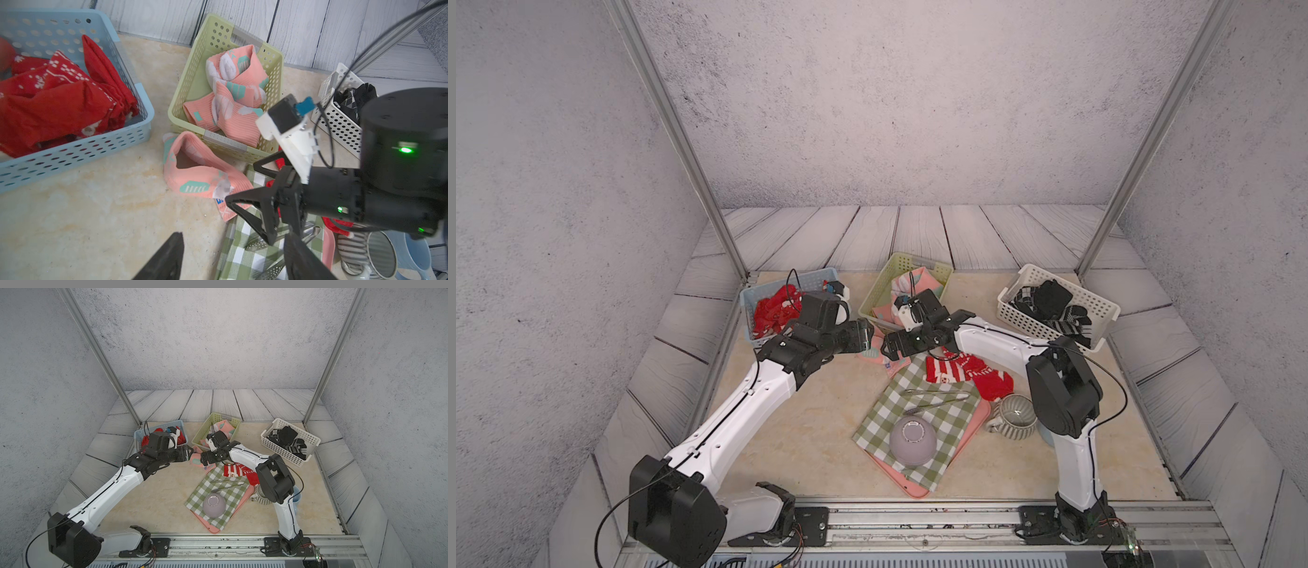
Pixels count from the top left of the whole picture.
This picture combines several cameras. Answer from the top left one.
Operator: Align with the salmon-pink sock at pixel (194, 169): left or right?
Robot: Left, that's it.
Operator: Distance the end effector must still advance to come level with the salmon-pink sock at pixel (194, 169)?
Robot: About 5.1in along the axis.
